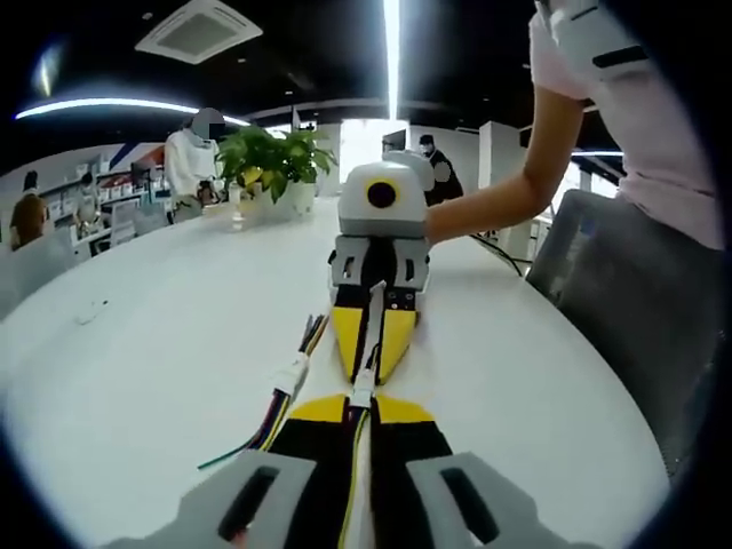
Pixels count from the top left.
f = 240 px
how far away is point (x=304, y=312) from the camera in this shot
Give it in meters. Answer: Estimated at 0.214 meters.
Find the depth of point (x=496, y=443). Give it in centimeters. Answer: 9.1 centimeters from the camera.
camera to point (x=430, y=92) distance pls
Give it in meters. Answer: 3.250 meters.
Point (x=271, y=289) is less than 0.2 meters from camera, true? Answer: no
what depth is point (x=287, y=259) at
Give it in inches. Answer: 14.1 inches.
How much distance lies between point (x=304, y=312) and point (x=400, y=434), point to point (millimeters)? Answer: 160 millimeters or so.
